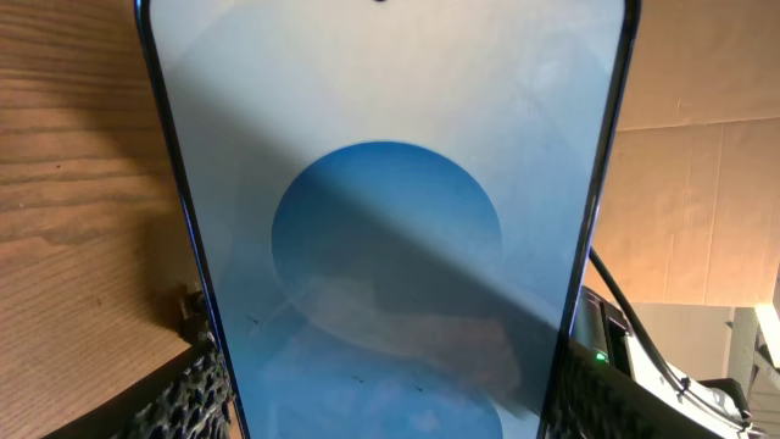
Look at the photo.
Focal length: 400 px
Question: In the gripper's camera frame: up or down to point at the phone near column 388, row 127?
Answer: Up.

Question: What is the distance between the camera and the phone?
Answer: 6.9 cm.

